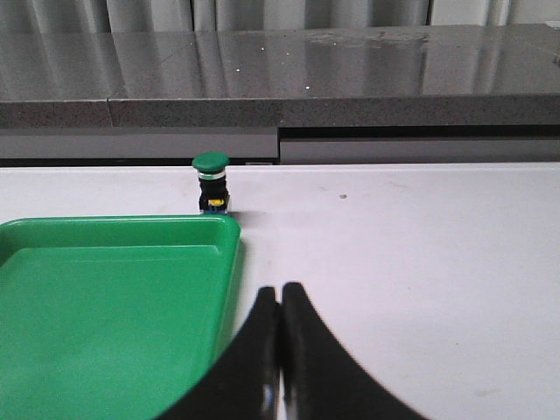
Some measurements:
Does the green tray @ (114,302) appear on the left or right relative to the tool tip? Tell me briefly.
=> Left, no doubt.
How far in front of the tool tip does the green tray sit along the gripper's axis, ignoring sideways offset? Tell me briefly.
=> 8.7 in forward.
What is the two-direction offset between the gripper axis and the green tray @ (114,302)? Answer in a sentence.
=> You'd move 5.7 in left and 5.6 in down.
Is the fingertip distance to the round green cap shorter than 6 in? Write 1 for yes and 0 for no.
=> 0
